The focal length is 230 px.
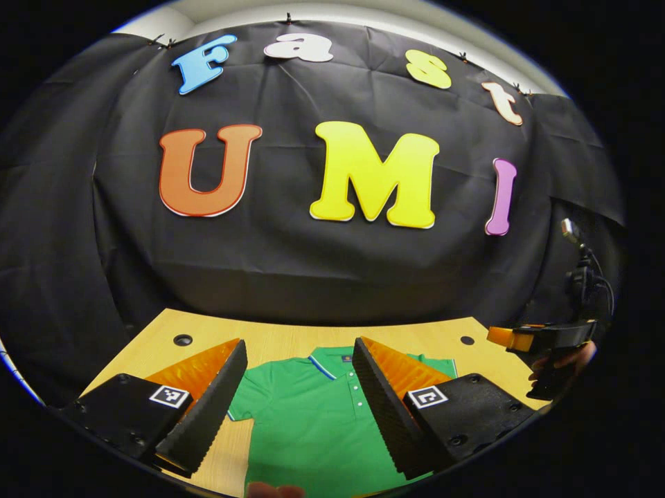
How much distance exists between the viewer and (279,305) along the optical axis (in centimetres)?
56.3

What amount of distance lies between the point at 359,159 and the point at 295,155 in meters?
0.157

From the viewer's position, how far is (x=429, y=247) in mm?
568

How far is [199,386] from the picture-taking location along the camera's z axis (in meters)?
0.070

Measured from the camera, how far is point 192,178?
46.5 centimetres

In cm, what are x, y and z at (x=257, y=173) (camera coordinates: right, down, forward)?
(-17.8, -21.2, 48.8)

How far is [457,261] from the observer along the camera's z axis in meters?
0.579

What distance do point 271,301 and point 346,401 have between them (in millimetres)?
349

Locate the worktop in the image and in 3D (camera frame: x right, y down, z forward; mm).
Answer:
(279,342), at (-123, 260, 483)

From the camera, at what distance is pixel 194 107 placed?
0.419 metres

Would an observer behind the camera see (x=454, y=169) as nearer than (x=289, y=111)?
No

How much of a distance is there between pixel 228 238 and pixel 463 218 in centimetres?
64.3

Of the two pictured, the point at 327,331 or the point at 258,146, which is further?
the point at 327,331

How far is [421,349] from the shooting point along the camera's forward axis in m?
0.478

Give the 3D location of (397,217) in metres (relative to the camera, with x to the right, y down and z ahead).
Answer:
(0.166, -0.090, 0.538)

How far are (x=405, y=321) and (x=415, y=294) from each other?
10.5 cm

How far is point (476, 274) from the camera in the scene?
0.601 m

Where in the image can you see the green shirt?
(307, 422)
